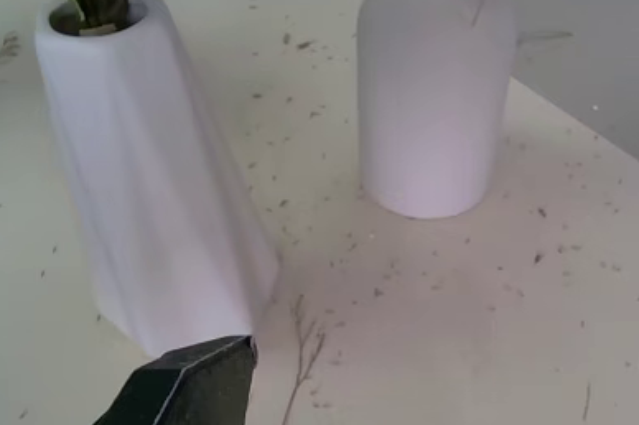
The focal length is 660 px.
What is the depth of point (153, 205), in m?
0.229
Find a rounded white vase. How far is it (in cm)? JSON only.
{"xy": [438, 27], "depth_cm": 27.5}
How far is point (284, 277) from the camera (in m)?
0.324
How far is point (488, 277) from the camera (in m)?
0.331
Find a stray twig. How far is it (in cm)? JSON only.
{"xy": [307, 331], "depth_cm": 30.3}
